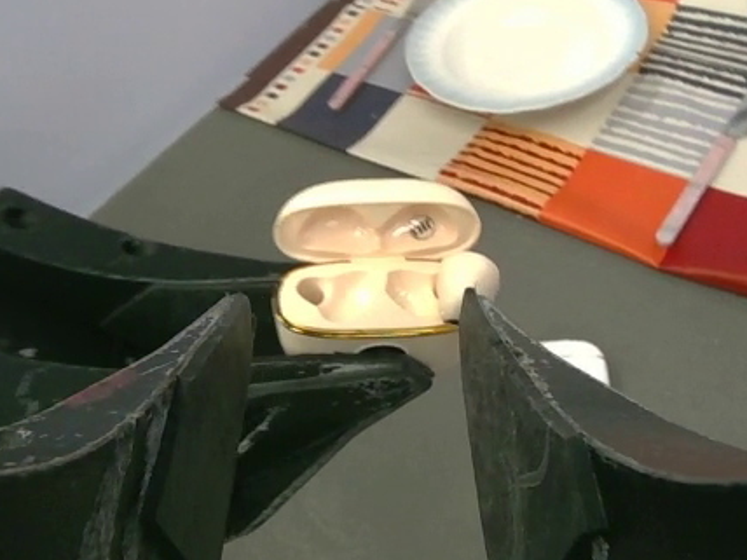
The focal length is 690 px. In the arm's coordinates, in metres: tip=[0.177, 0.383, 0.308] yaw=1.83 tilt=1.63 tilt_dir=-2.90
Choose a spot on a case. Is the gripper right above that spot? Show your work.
Case: at (383, 245)
Where the gripper would land: (383, 379)
Error right in the picture ≈ 0.003 m
Error up in the picture ≈ 0.031 m
Picture right, in the arm's axes = (cos(yaw), sin(yaw)) = (cos(1.83), sin(1.83)) = (-0.256, 0.967)
Picture up, in the arm's axes = (-sin(yaw), cos(yaw)) = (-0.967, -0.256)
Move = error right × picture right + error up × picture up = 0.003 × (-0.256, 0.967) + 0.031 × (-0.967, -0.256) = (-0.031, -0.005) m
New position = tip + move = (0.177, 0.383) + (-0.031, -0.005) = (0.146, 0.378) m
Distance to move = √((-0.031)² + (-0.005)²) = 0.031 m
Lined up (within 0.02 m)? 0.031 ≥ 0.02, so no
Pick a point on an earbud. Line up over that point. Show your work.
Earbud: at (465, 271)
Where the gripper would land: (383, 379)
Error right in the picture ≈ 0.024 m
Error up in the picture ≈ 0.016 m
Picture right, in the arm's axes = (cos(yaw), sin(yaw)) = (cos(1.83), sin(1.83)) = (-0.256, 0.967)
Picture up, in the arm's axes = (-sin(yaw), cos(yaw)) = (-0.967, -0.256)
Move = error right × picture right + error up × picture up = 0.024 × (-0.256, 0.967) + 0.016 × (-0.967, -0.256) = (-0.022, 0.019) m
New position = tip + move = (0.177, 0.383) + (-0.022, 0.019) = (0.155, 0.402) m
Distance to move = √((-0.022)² + 0.019²) = 0.029 m
Lined up before moving (within 0.02 m)? 0.029 ≥ 0.02, so no
